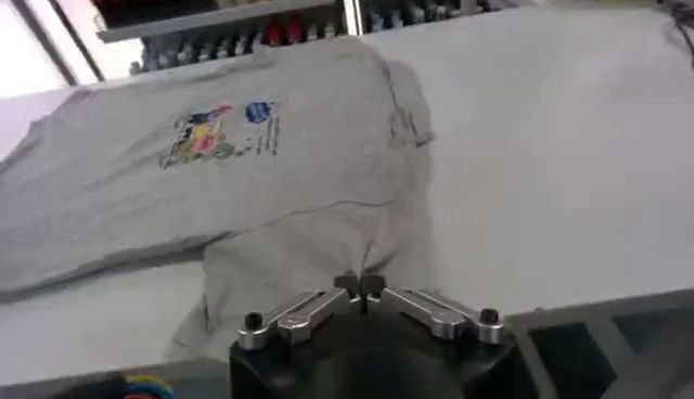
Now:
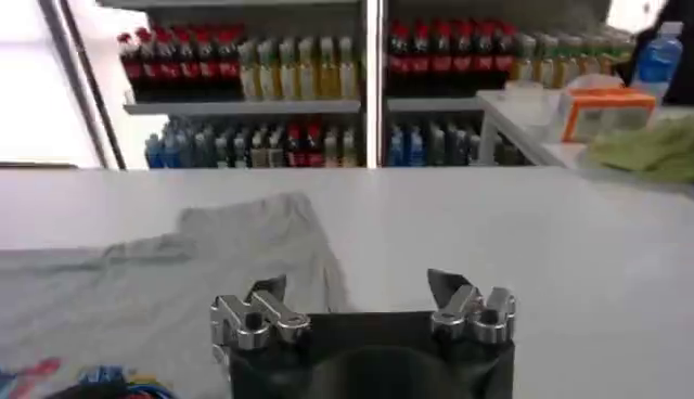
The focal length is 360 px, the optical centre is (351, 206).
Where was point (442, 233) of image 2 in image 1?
[432, 70]
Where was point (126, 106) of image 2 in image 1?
[99, 34]
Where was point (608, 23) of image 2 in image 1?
out of view
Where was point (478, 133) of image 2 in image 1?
[458, 7]
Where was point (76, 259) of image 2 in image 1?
[129, 139]
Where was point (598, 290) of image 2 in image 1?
[562, 86]
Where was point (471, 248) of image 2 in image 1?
[457, 77]
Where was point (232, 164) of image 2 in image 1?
hidden
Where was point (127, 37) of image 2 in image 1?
out of view
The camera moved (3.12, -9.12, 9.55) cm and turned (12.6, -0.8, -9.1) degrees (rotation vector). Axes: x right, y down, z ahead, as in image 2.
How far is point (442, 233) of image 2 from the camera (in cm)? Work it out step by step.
Same point in image 1: (432, 70)
Lens distortion: small
Corrected for the turn = (432, 70) rotated by (-12.6, 0.8, 9.1) degrees = (446, 168)
Parallax in y = 168 − 233 = -65 px
Pixels from centre = 168 − 206 = -38 px
Depth = (focal length × move down − pixels from centre × move ahead) ÷ parallax = (360 × (-9.12) − (-38) × 9.55) ÷ (-65) = (-3283.2 − (-362.9)) ÷ (-65) = -2920.3 ÷ (-65) = 44.9 cm
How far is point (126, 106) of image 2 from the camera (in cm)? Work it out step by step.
Same point in image 1: (99, 34)
Lens distortion: small
Corrected for the turn = (99, 34) rotated by (-12.6, 0.8, 9.1) degrees = (149, 91)
Parallax in x = 149 − 126 = 23 px
Pixels from centre = 149 − 351 = -202 px
Depth = (focal length × move right − pixels from centre × move ahead) ÷ parallax = (360 × 3.12 − (-202) × 9.55) ÷ 23 = (1123.2 − (-1929.1)) ÷ 23 = 3052.3 ÷ 23 = 132.7 cm
